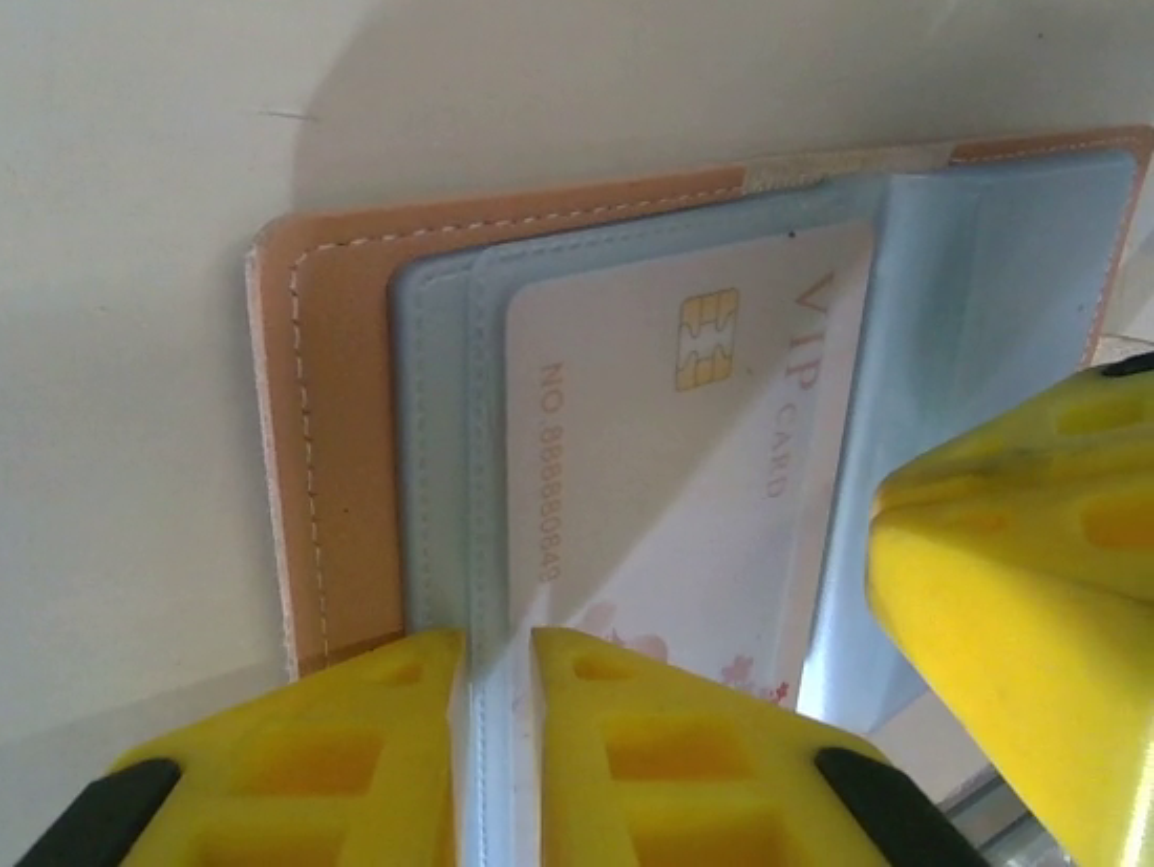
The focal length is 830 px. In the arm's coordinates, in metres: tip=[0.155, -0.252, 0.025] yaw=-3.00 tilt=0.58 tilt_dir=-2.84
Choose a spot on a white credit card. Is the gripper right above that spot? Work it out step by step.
White credit card: at (672, 450)
Going straight down, the gripper lands at: (489, 660)
Gap right in the picture ~ 0.025 m
Gap up in the picture ~ 0.020 m
Picture right, in the arm's axes = (cos(yaw), sin(yaw)) = (cos(-3.00), sin(-3.00)) = (-0.990, -0.141)
Picture up, in the arm's axes = (-sin(yaw), cos(yaw)) = (0.141, -0.990)
Move = gap right * picture right + gap up * picture up = 0.025 * (-0.990, -0.141) + 0.020 * (0.141, -0.990) = (-0.022, -0.023) m
New position = tip + move = (0.155, -0.252) + (-0.022, -0.023) = (0.133, -0.275) m
Length of the move = sqrt((-0.022)**2 + (-0.023)**2) = 0.032 m
Lined up (within 0.02 m)? 0.032 >= 0.02, so no
